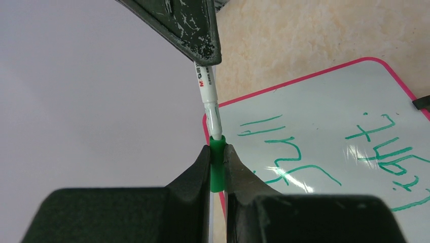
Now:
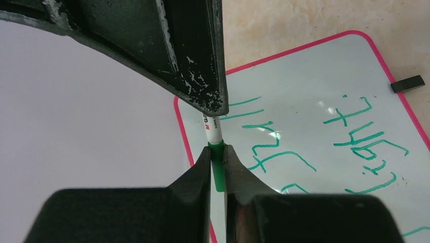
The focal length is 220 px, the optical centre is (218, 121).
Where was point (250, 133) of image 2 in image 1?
[273, 148]
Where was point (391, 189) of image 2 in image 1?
[428, 206]
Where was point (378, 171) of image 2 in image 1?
[410, 188]
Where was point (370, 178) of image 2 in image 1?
[403, 195]
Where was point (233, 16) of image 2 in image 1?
[258, 59]
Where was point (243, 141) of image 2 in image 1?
[265, 155]
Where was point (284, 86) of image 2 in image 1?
[304, 106]
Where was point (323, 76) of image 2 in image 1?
[342, 96]
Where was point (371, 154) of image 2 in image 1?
[400, 169]
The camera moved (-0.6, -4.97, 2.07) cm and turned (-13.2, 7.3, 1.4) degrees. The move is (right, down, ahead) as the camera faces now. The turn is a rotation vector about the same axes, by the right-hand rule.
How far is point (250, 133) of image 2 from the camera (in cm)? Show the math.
Match in image 1: (273, 148)
Lens distortion: small
With the camera's turn undone = (273, 148) rotated by (13.2, -7.3, -1.4) degrees = (244, 96)
Disparity in y = 96 − 133 = -37 px
Pixels from centre = 96 − 121 = -25 px
Depth = (focal length × move down − pixels from centre × move ahead) / disparity = (220 × (-4.97) − (-25) × 2.07) / (-37) = (-1093.4 − (-51.75)) / (-37) = -1041.65 / (-37) = 28.2 cm
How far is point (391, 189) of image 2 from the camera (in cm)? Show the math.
Match in image 1: (428, 206)
Lens distortion: small
With the camera's turn undone = (428, 206) rotated by (13.2, -7.3, -1.4) degrees = (372, 142)
Disparity in y = 142 − 189 = -47 px
Pixels from centre = 142 − 121 = 21 px
Depth = (focal length × move down − pixels from centre × move ahead) / disparity = (220 × (-4.97) − 21 × 2.07) / (-47) = (-1093.4 − 43.47) / (-47) = -1136.87 / (-47) = 24.2 cm
